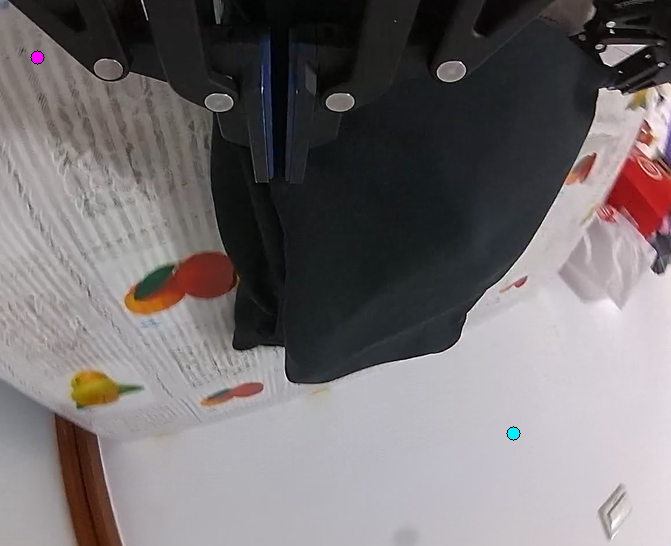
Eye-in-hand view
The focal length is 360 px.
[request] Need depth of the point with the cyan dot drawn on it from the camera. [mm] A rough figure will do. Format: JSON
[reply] {"value_mm": 518}
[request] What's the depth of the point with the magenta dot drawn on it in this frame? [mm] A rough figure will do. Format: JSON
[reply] {"value_mm": 83}
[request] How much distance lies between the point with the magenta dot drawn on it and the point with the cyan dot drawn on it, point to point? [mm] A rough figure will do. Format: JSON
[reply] {"value_mm": 709}
